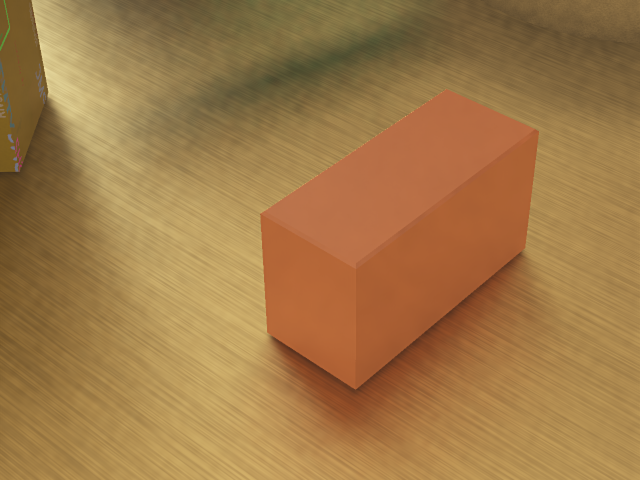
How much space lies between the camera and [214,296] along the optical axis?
0.424m

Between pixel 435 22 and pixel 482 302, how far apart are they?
188 millimetres

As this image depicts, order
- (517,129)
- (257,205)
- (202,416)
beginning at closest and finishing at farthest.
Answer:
1. (202,416)
2. (517,129)
3. (257,205)

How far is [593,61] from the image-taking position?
1.760 feet

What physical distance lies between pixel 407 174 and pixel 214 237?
0.091 m

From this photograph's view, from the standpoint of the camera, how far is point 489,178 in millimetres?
395

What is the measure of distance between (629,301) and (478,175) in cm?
7.5

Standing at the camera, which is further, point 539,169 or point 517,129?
point 539,169

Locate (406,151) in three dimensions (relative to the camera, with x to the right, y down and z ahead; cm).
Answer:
(2.8, -2.9, 39.8)

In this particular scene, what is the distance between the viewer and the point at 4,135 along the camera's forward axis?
1.538 ft

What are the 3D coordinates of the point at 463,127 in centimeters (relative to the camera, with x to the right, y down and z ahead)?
(4.7, -3.7, 40.8)

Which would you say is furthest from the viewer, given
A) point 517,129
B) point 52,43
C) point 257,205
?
point 52,43

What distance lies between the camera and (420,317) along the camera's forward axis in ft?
1.314

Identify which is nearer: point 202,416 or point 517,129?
point 202,416

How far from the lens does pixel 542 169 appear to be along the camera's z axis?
47.7 cm

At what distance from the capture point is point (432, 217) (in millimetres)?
377

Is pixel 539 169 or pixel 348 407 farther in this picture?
pixel 539 169

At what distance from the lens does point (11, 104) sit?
46.8cm

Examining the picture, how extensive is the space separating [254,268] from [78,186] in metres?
0.085

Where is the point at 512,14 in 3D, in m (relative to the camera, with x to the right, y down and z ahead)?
(0.088, -0.103, 0.566)

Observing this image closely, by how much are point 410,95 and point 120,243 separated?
0.477 feet

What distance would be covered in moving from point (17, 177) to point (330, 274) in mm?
168

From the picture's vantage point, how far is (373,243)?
1.191 ft
